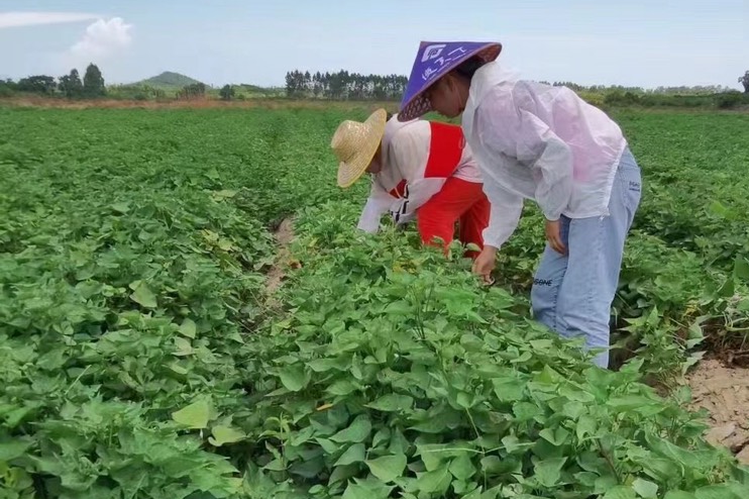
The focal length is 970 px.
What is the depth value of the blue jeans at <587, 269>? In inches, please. Its depth is about 142.5 in.
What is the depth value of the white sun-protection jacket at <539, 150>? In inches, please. Its depth is about 137.5 in.
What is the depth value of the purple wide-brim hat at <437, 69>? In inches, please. Its depth is about 142.5 in.
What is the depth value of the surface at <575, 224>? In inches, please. Its depth is about 142.5 in.
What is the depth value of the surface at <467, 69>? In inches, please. Its depth is about 144.1 in.
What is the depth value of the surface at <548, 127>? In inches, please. Its depth is about 136.4 in.
